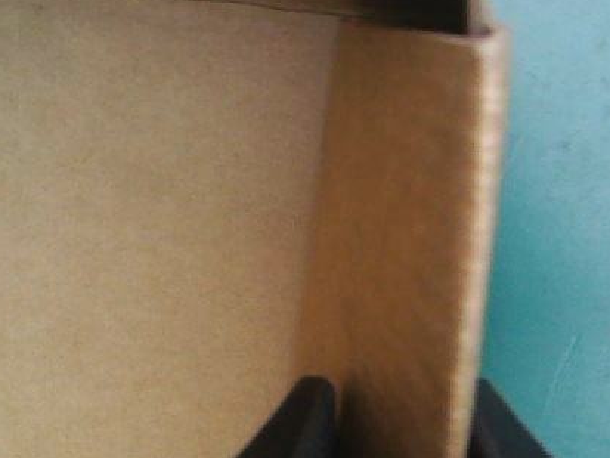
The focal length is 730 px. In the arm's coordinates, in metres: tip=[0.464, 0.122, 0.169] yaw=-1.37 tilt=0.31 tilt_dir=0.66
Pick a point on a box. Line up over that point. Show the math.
Box: at (132, 217)
Where the gripper would land: (430, 328)
Error right in the picture ~ -0.079 m
Error up in the picture ~ 0.029 m
Picture right, in the arm's axes = (cos(yaw), sin(yaw)) = (cos(-1.37), sin(-1.37)) = (0.199, -0.980)
Picture up, in the arm's axes = (-sin(yaw), cos(yaw)) = (0.980, 0.199)
Move = error right * picture right + error up * picture up = -0.079 * (0.199, -0.980) + 0.029 * (0.980, 0.199) = (0.013, 0.083) m
Target = tip + move = (0.464, 0.122) + (0.013, 0.083) = (0.477, 0.205) m
Length of the move = sqrt(0.013**2 + 0.083**2) = 0.084 m
Lined up already (within 0.02 m)? 0.084 >= 0.02, so no
